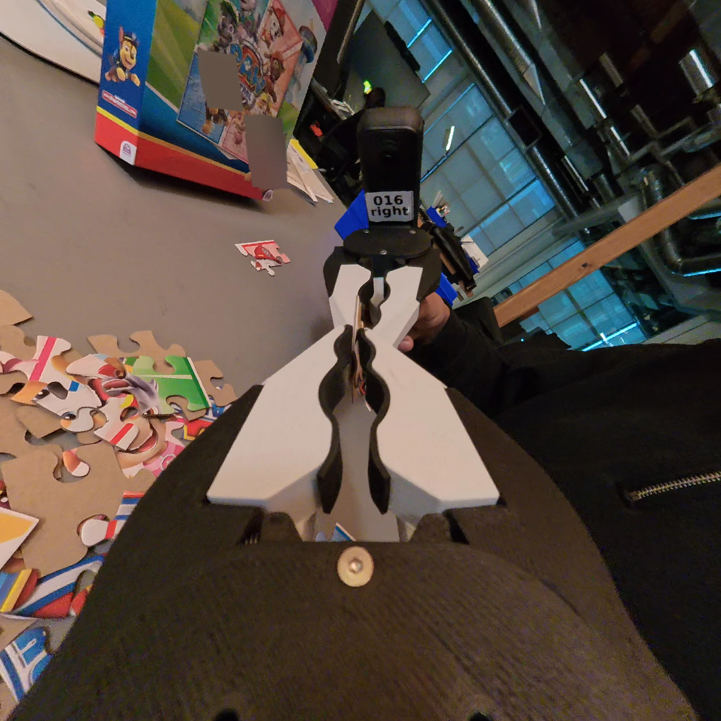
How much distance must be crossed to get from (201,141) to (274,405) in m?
0.291

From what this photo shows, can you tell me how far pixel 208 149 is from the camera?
0.899 ft

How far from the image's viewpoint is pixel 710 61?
1939mm

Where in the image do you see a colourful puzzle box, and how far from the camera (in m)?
[187, 117], 0.242 m

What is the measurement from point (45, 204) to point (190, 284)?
8.3cm

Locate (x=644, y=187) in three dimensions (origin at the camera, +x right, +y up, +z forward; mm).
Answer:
(2934, 1788, 3128)

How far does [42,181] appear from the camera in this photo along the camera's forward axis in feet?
0.596

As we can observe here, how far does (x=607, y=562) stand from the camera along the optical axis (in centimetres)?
21.1

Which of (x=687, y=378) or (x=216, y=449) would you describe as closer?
(x=216, y=449)

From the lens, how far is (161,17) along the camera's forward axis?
0.639 feet

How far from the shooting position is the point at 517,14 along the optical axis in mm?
3609

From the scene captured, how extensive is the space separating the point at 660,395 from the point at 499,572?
0.342 m

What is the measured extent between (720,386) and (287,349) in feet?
1.227

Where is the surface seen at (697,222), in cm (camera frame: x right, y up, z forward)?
(322.5, 131.7, 289.4)

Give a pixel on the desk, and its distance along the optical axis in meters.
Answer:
(163, 250), 0.227 meters

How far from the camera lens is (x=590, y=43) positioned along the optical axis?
129.98 inches

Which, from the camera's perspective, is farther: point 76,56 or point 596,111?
point 596,111

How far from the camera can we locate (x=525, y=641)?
0.139 feet

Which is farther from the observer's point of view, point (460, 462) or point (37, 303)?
point (37, 303)
